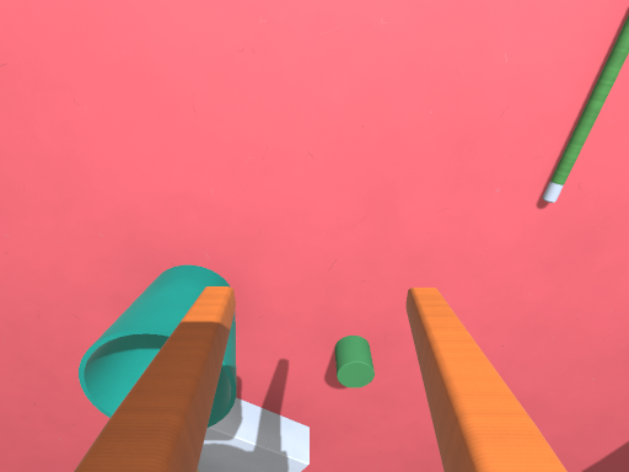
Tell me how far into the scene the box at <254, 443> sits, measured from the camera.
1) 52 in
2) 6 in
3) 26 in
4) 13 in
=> 4) 13 in
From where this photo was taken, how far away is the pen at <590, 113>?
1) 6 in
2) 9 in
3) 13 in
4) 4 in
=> 2) 9 in
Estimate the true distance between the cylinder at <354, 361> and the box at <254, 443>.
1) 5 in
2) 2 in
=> 1) 5 in
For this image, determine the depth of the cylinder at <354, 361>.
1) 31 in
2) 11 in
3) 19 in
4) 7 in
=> 2) 11 in
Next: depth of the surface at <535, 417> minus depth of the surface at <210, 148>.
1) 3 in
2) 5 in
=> 2) 5 in
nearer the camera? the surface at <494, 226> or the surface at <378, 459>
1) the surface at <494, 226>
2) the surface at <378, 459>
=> 1) the surface at <494, 226>
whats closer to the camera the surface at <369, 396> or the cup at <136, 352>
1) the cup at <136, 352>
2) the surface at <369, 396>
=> 1) the cup at <136, 352>
